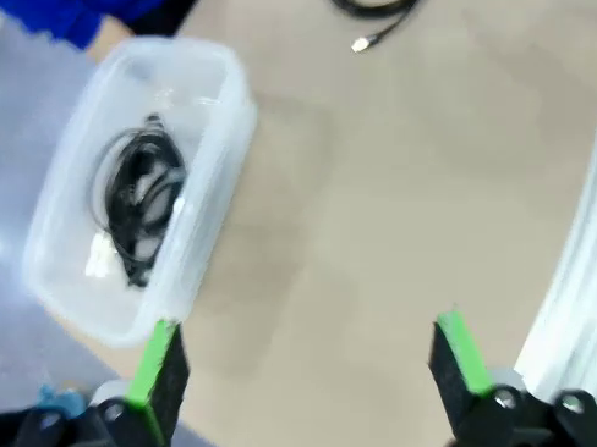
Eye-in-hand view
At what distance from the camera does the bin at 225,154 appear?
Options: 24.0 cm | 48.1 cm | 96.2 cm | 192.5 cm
48.1 cm
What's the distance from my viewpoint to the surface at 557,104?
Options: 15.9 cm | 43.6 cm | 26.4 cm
43.6 cm
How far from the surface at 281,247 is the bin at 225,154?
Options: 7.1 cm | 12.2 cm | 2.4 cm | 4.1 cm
12.2 cm
